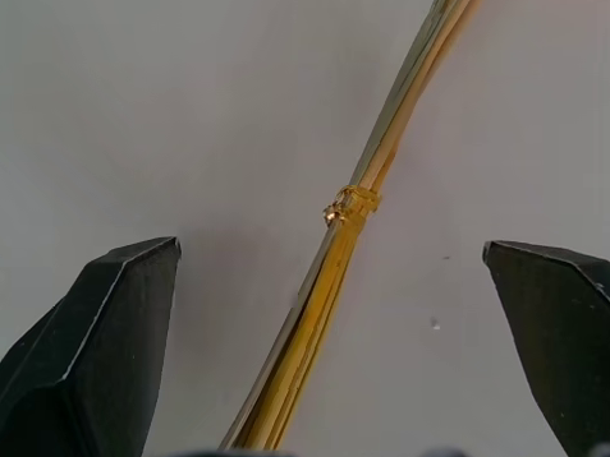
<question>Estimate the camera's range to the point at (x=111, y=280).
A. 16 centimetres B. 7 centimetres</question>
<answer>B</answer>
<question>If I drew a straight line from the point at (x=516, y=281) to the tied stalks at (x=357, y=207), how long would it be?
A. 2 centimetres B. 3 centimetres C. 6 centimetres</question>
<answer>B</answer>
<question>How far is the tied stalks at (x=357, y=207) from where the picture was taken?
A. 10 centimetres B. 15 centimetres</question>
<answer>A</answer>
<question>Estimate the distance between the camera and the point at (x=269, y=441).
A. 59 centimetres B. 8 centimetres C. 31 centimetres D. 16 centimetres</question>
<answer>B</answer>
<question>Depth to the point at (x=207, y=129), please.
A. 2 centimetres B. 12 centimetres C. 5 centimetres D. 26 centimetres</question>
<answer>B</answer>
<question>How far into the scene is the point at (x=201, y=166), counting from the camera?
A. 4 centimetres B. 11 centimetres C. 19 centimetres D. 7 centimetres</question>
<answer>B</answer>
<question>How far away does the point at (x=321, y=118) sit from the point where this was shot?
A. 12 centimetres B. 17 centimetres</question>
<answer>A</answer>
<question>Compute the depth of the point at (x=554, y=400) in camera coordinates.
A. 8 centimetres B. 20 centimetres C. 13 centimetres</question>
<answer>A</answer>
